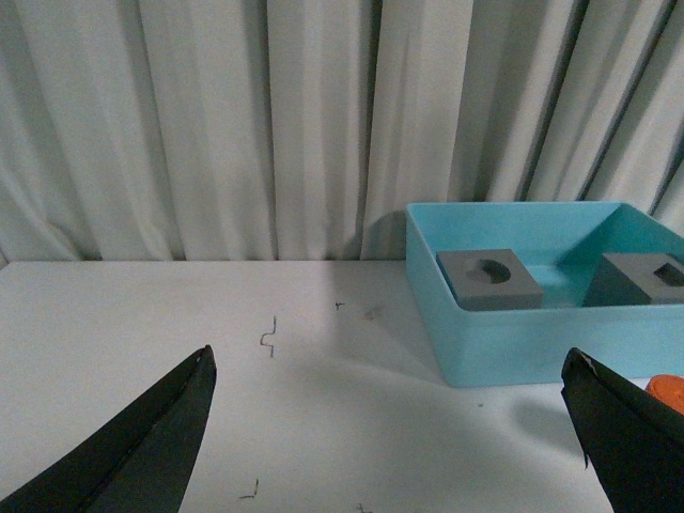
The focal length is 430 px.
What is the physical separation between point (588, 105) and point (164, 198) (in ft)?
1.809

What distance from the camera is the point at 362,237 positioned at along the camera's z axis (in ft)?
2.004

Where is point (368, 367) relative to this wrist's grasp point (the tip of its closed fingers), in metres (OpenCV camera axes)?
(0.019, 0.090, 0.353)

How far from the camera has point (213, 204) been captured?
1.872 feet

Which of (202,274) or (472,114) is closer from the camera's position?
(472,114)

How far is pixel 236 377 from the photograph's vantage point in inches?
17.34

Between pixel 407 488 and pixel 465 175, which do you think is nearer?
pixel 407 488

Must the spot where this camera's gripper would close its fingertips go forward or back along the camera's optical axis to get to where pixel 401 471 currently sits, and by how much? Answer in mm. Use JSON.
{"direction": "forward", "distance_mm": 252}

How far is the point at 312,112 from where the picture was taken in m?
0.500

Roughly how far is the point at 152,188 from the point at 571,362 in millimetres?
570

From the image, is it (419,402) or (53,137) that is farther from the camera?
(53,137)

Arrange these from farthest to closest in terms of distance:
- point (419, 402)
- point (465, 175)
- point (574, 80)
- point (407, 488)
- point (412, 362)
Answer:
point (465, 175), point (574, 80), point (412, 362), point (419, 402), point (407, 488)

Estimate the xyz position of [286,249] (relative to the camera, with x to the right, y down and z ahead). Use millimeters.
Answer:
(-79, -19, 620)

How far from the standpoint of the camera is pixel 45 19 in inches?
17.25

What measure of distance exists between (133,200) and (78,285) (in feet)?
0.460

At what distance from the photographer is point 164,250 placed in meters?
0.620

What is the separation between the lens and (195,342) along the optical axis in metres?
0.485

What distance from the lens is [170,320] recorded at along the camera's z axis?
0.516m

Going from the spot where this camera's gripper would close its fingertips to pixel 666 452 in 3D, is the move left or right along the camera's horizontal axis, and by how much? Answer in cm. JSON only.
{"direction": "right", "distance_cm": 4.6}

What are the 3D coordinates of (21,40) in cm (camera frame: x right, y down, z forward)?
(-35.0, -24.4, 46.3)

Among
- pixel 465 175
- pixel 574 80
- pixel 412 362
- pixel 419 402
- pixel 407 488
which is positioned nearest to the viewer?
pixel 407 488

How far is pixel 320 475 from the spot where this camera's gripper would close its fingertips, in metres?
0.295

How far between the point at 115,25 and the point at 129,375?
1.223 ft

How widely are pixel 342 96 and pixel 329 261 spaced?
236mm

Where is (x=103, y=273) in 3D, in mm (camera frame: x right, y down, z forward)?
(-336, 14, 597)

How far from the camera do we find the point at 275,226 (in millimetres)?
603

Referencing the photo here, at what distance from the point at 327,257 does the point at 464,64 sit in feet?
1.017
